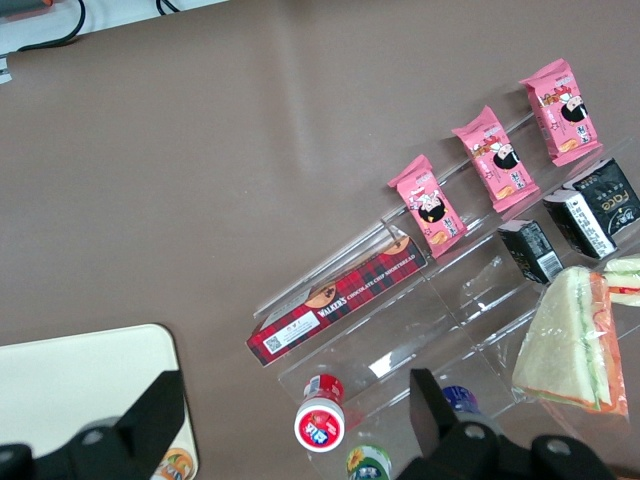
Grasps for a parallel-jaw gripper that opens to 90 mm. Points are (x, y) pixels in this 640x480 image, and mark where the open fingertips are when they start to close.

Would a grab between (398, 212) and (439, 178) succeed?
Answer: Yes

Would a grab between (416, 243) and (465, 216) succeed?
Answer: No

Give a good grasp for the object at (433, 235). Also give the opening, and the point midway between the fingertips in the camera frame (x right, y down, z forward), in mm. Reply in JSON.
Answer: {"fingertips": [[393, 209], [450, 193]], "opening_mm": 78, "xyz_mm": [130, -52, 515]}

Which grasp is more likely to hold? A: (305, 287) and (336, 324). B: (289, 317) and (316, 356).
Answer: A

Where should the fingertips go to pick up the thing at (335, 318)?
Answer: [[320, 275], [349, 318]]

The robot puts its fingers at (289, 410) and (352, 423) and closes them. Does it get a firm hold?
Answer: Yes

